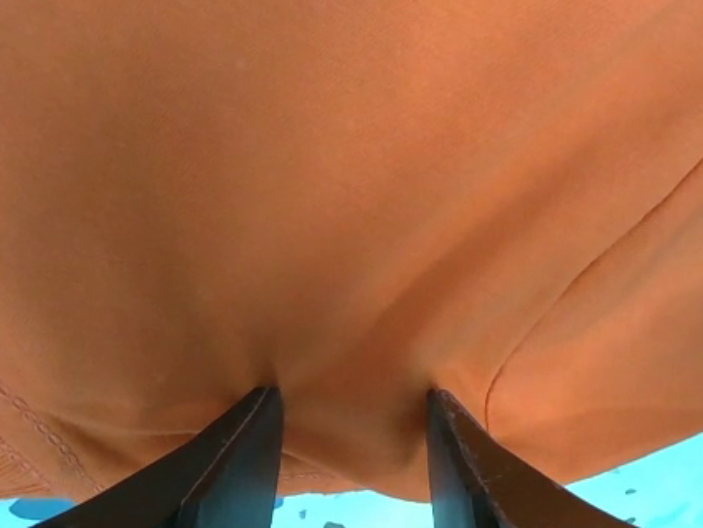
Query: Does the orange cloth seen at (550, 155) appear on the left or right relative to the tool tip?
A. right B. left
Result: A
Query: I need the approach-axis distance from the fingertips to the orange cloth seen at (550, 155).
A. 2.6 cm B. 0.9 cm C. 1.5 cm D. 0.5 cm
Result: A
